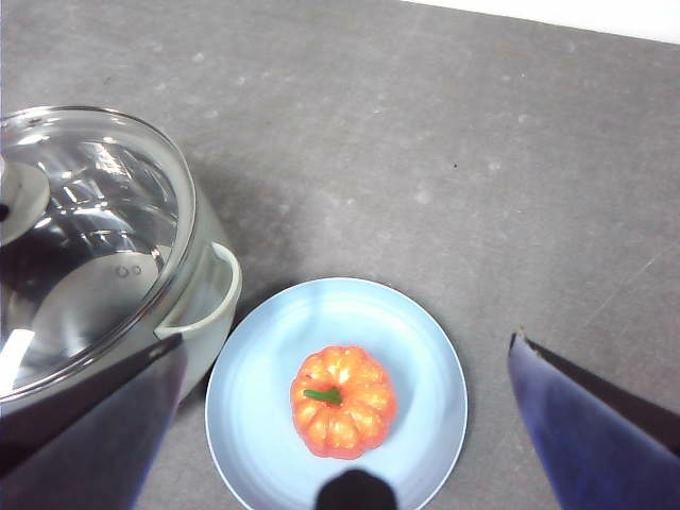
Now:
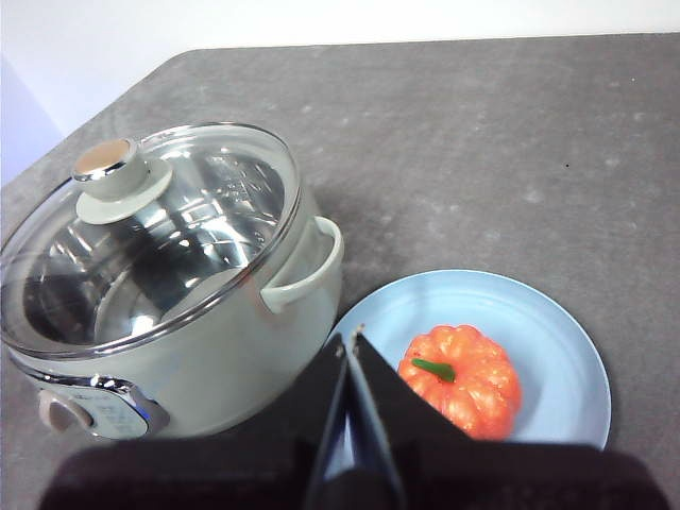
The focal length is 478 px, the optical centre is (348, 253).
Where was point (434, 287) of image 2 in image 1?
[327, 292]
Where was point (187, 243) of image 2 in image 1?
[62, 232]
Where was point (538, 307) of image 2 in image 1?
[417, 318]
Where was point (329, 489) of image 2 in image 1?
on the gripper
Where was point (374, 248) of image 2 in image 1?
[271, 241]
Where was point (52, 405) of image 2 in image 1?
out of view
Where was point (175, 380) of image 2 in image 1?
hidden
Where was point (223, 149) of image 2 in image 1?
[104, 140]
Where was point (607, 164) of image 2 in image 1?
[489, 168]
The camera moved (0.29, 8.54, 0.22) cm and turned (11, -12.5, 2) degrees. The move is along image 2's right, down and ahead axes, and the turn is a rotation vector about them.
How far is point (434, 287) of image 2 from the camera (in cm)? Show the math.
Match in image 1: (327, 292)
Lens distortion: small
With the camera's turn undone = (327, 292) rotated by (-11, 12.5, -2) degrees = (437, 388)
Parallax in y = 388 - 287 = 101 px
Pixels from centre = 388 - 253 = 135 px
Depth = (focal length * move down - pixels from centre * move ahead) / parallax = (478 * 8.54 - 135 * 0.22) / 101 = (4082.12 - 29.7) / 101 = 4052.42 / 101 = 40.1 cm
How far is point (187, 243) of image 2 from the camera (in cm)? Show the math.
Match in image 1: (62, 232)
Lens distortion: small
With the camera's turn undone = (62, 232) rotated by (-11, 12.5, -2) degrees = (188, 330)
Parallax in y = 330 - 243 = 87 px
Pixels from centre = 330 - 253 = 77 px
Depth = (focal length * move down - pixels from centre * move ahead) / parallax = (478 * 8.54 - 77 * 0.22) / 87 = (4082.12 - 16.94) / 87 = 4065.18 / 87 = 46.7 cm
